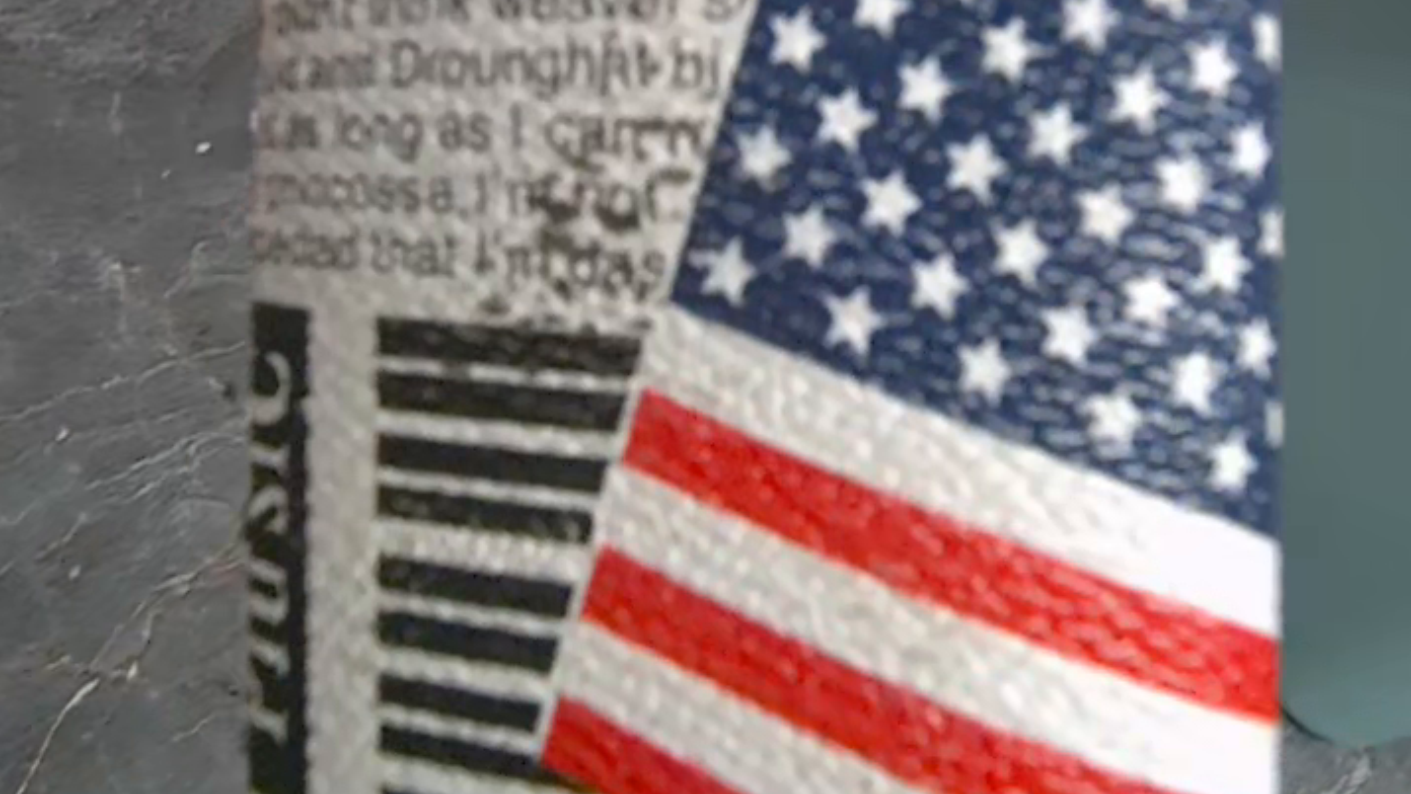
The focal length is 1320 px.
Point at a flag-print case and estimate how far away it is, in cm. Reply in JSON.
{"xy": [772, 255], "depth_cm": 6.6}
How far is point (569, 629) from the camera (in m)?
0.067
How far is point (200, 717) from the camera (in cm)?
24.8
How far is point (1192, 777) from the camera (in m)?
0.065
